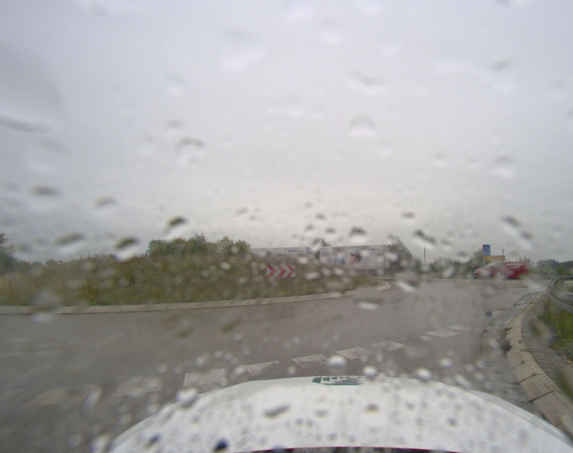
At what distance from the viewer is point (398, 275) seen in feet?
115

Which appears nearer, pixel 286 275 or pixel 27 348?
pixel 27 348

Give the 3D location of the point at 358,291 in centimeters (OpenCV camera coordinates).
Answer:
(344, 302, 1403)

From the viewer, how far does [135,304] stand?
11009 millimetres

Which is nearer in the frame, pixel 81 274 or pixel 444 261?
pixel 81 274

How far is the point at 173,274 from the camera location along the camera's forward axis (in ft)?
51.0

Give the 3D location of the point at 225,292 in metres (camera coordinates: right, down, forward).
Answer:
(-2.31, 2.61, 12.57)

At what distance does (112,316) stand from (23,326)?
6.34ft

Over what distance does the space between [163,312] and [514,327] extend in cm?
974

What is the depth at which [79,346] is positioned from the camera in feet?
20.0

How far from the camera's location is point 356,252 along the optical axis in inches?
1271

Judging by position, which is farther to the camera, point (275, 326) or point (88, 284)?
point (88, 284)

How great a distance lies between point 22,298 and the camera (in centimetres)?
1207

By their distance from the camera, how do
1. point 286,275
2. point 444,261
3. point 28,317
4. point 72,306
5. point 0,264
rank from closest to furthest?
point 28,317 → point 72,306 → point 286,275 → point 0,264 → point 444,261

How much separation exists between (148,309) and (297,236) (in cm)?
659

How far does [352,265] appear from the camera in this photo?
32309 mm

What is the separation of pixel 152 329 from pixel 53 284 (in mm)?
10258

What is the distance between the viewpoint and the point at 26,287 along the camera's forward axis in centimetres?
1460

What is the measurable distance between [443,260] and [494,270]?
1647cm

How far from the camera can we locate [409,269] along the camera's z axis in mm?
39336

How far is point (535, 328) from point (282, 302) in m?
8.09

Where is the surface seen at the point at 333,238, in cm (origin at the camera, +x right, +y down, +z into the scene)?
(227, 54, 1413)

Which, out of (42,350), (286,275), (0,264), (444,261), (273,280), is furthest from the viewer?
(444,261)
